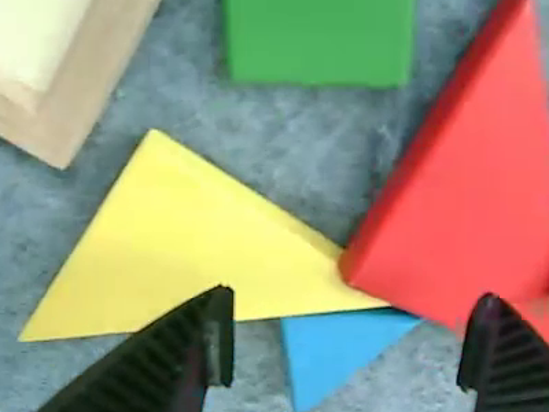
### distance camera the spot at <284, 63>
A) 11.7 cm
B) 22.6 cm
A

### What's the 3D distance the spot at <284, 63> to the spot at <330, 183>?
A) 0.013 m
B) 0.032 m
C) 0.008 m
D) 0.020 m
B

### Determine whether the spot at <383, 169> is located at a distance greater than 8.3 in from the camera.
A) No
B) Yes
A

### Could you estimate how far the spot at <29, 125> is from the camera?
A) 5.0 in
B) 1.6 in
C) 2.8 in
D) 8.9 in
A

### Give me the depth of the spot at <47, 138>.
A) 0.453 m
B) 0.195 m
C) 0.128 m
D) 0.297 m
C

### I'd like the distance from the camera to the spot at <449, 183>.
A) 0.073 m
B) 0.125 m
B

